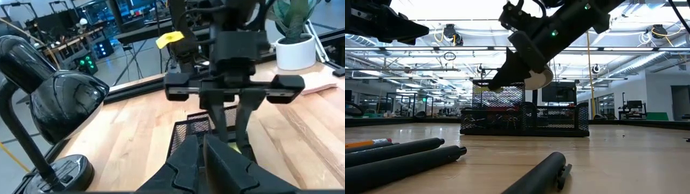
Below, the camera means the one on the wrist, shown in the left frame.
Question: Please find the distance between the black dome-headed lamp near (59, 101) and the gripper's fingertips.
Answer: Approximately 0.287 meters.

